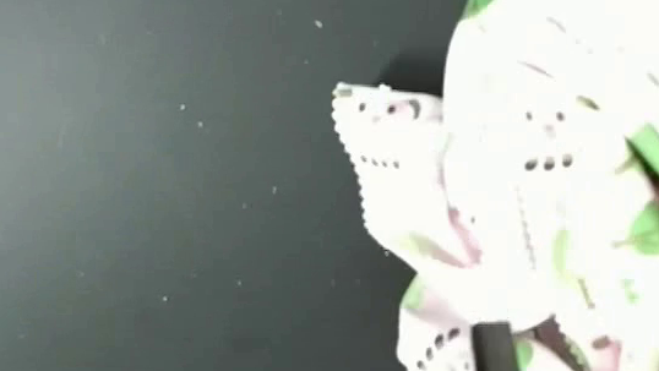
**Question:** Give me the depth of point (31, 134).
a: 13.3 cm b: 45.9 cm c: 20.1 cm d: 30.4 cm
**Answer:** d

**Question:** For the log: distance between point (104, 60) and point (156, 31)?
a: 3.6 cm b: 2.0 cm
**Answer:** b

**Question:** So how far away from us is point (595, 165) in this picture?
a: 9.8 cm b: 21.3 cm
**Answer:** b

